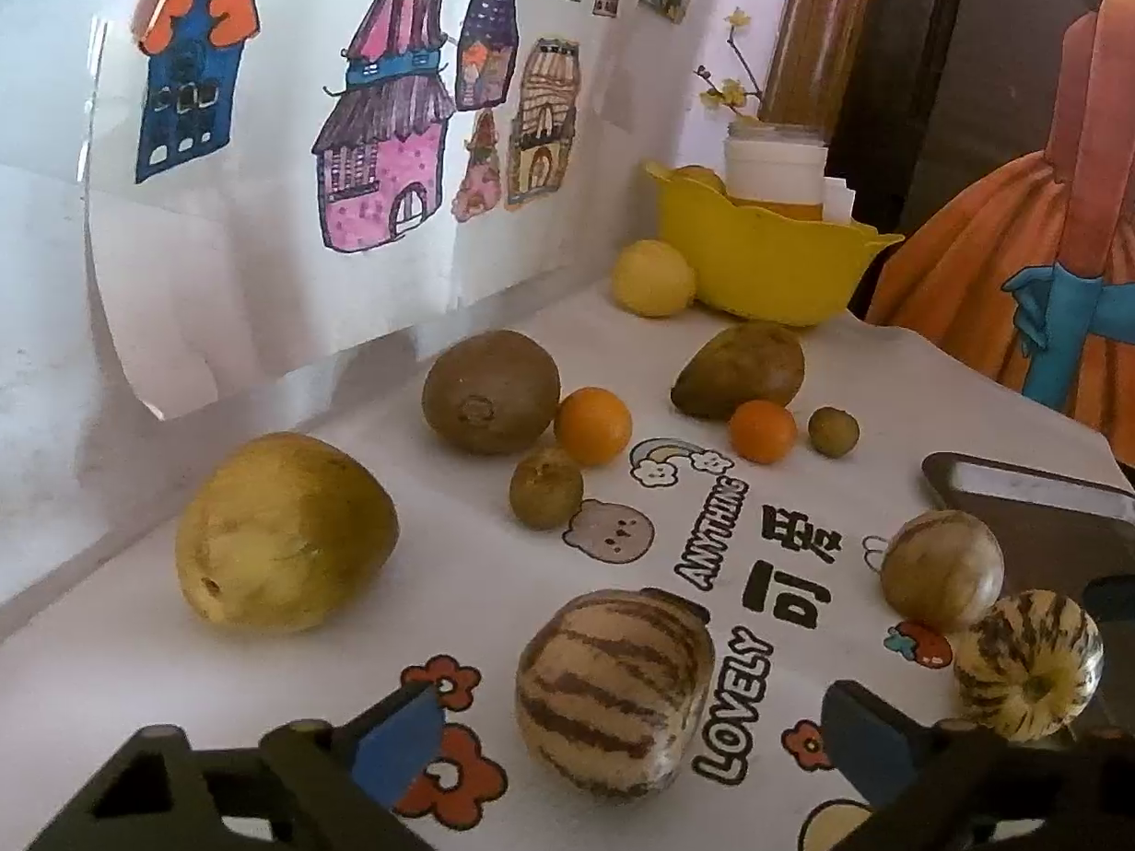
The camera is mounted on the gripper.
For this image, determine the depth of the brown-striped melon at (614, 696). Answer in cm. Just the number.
14.2
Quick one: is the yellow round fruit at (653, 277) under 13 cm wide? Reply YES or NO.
YES
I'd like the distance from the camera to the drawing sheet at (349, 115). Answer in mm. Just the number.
208
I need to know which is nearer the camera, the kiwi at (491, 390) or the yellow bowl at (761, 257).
kiwi
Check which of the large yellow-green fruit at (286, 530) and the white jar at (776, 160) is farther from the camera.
white jar
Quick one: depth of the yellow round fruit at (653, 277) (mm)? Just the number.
465
